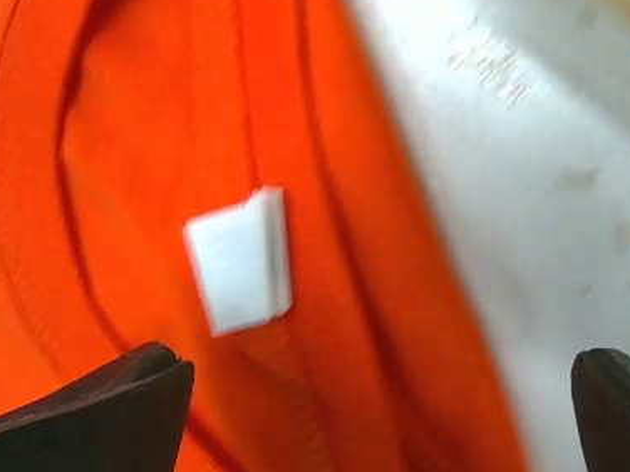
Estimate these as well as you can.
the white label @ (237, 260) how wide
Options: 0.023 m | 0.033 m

0.023 m

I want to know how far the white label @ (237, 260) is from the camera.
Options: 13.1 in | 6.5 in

6.5 in

